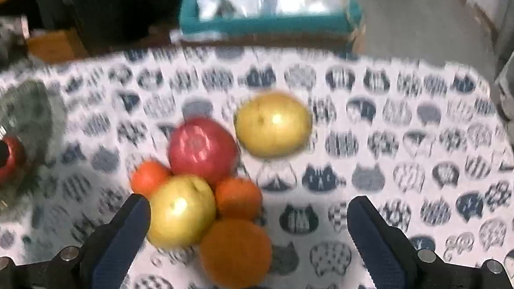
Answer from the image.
would the yellow pear-shaped fruit located at (273, 124) be more than 20 centimetres across
no
Can you measure the yellow pear-shaped fruit located at (273, 124) to the large red apple located at (202, 148), in cm? Reply in plain English.
Just about 7.0 centimetres.
What's the camera depth reading for the large red apple located at (202, 148), in cm? Reply in plain English.
The camera is 24.9 centimetres from the large red apple located at (202, 148).
